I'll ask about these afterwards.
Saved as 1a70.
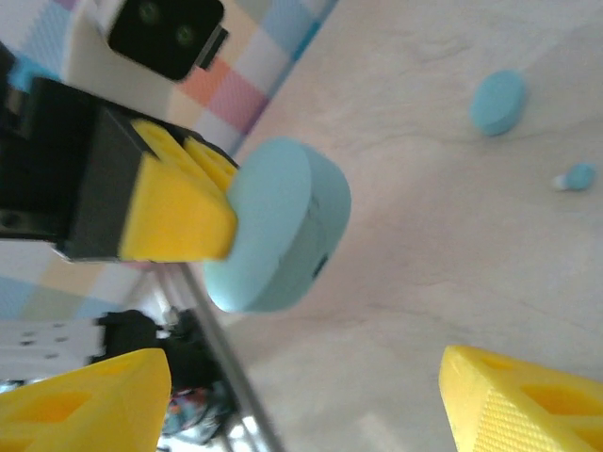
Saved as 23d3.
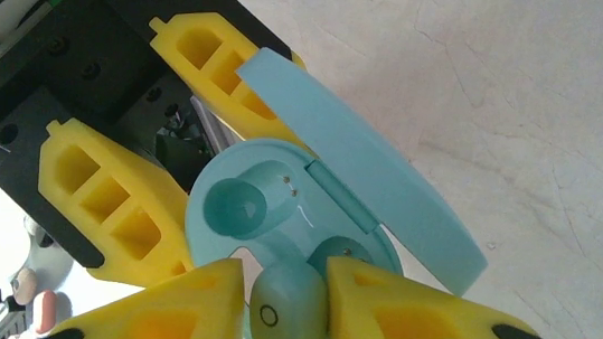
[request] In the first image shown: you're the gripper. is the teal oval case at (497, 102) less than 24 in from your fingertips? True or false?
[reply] true
